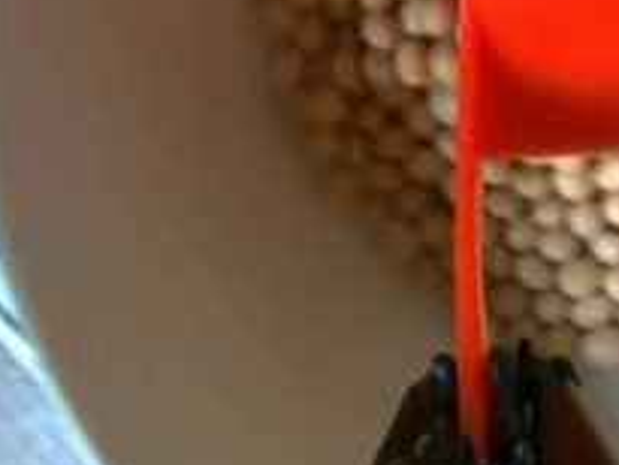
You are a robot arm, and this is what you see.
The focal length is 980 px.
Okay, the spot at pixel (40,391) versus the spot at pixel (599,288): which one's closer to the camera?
Closer: the spot at pixel (599,288)
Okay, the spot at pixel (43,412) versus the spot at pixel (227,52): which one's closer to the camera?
Closer: the spot at pixel (227,52)
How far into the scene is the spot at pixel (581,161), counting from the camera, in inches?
The spot at pixel (581,161) sits about 6.3 in away.
